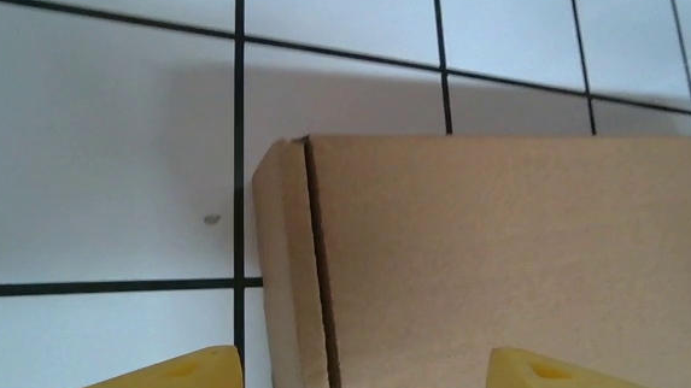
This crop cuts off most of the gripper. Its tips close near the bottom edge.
<question>How much space is there between your fingertips and the cardboard at 416,254?</question>
<answer>2.4 inches</answer>
